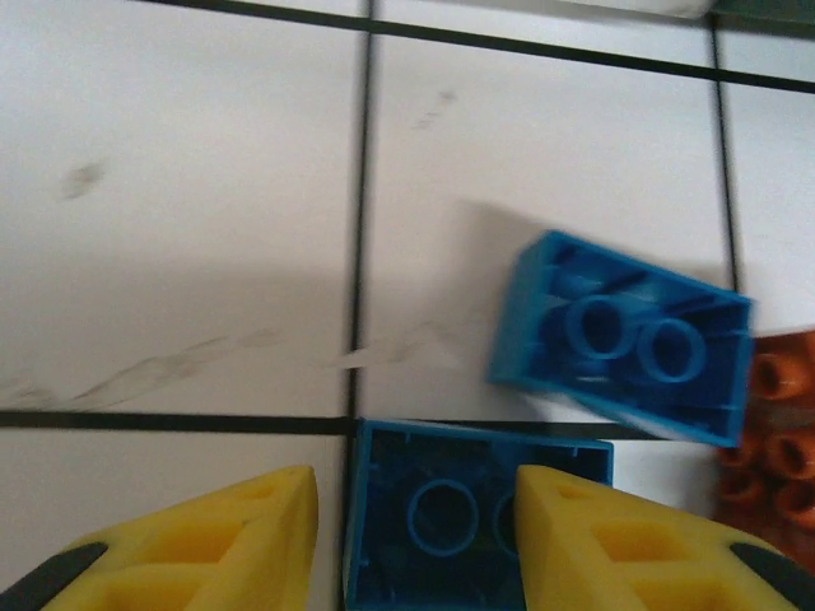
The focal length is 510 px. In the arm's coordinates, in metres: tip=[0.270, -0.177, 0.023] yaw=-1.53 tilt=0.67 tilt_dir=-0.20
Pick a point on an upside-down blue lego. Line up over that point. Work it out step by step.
Upside-down blue lego: pixel (433, 509)
Spot straight below the gripper: (405, 485)
Error right in the picture ≈ 0.005 m
Error up in the picture ≈ -0.004 m
Picture right, in the arm's axes = (cos(yaw), sin(yaw)) = (cos(-1.53), sin(-1.53)) = (0.041, -0.999)
Picture up, in the arm's axes = (-sin(yaw), cos(yaw)) = (0.999, 0.041)
Move = error right × picture right + error up × picture up = 0.005 × (0.041, -0.999) + (-0.004) × (0.999, 0.041) = (-0.004, -0.005) m
New position = tip + move = (0.270, -0.177) + (-0.004, -0.005) = (0.266, -0.182) m
Length of the move = √((-0.004)² + (-0.005)²) = 0.006 m
Lined up to begin with (within 0.02 m)? 0.006 < 0.02, so yes
